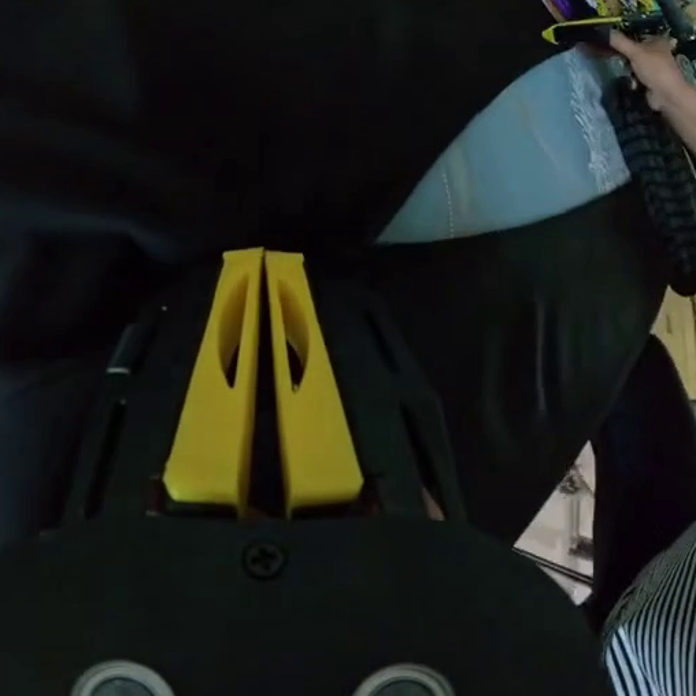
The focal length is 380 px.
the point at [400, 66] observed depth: 27.1 centimeters.
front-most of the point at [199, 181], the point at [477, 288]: The point at [199, 181].
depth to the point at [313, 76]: 22.7 centimeters.
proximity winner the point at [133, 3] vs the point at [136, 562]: The point at [136, 562].
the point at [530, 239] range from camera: 34.2 centimeters.
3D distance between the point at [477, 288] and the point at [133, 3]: 33.2 centimeters.
